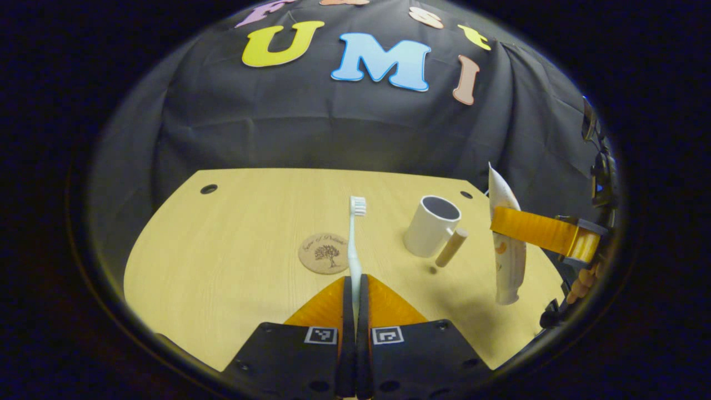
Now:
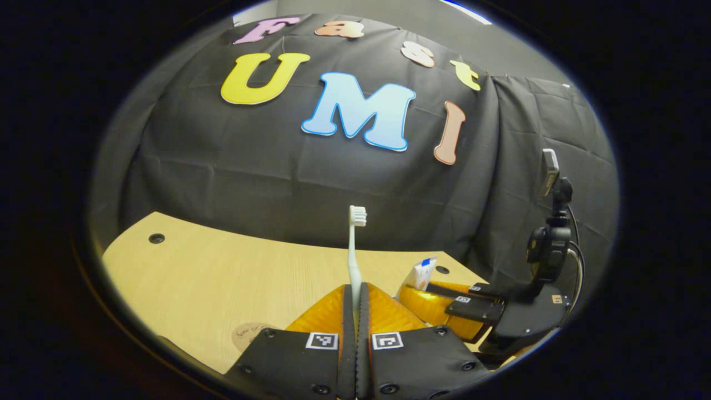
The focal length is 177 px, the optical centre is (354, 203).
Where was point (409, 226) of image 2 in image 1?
[435, 156]
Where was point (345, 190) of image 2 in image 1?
[378, 122]
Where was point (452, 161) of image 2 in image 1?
[470, 102]
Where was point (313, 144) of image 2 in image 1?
[344, 88]
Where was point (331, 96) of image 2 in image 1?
[354, 51]
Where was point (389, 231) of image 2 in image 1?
[419, 156]
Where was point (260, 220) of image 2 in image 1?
[303, 157]
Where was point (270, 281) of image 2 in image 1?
[325, 199]
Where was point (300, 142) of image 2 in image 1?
[332, 87]
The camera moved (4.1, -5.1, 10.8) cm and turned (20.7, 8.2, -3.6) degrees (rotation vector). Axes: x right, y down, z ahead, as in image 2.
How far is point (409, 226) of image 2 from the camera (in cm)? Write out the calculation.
In image 1: (435, 156)
Lens distortion: too large to triangulate
Depth by eye ≈ 75.1 cm
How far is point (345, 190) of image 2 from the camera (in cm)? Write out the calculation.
In image 1: (378, 122)
Lens distortion: too large to triangulate
Depth by eye ≈ 64.9 cm
